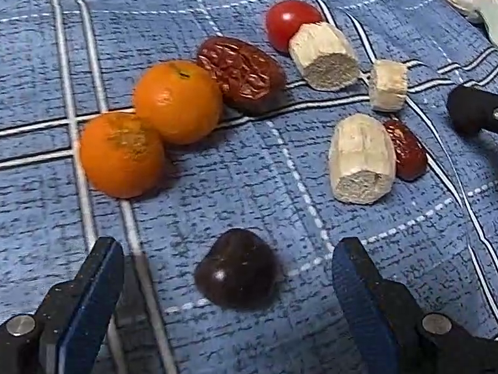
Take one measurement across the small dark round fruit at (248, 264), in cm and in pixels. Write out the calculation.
True span ≈ 2.5 cm
Edges: (218, 305), (266, 241)
Apparent span = √((266 - 218)² + (305 - 241)²) = 80 px
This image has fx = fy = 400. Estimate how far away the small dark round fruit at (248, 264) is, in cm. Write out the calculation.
Depth = focal length · true span / apparent span = 400 · 2.5 / 80 = 12.5 cm
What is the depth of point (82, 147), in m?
0.136
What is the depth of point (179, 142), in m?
0.157
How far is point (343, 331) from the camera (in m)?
0.126
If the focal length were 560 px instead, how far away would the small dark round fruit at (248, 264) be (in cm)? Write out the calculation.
Depth = focal length · true span / apparent span = 560 · 2.5 / 80 = 17.5 cm
